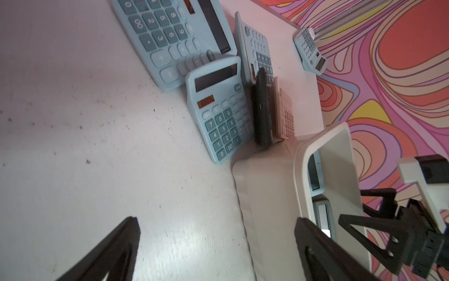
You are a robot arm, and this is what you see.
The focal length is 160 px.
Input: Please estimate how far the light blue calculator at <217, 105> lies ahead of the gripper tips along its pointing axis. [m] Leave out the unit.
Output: 0.186
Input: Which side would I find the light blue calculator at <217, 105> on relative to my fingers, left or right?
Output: left
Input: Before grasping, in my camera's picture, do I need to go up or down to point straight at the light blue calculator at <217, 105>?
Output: up
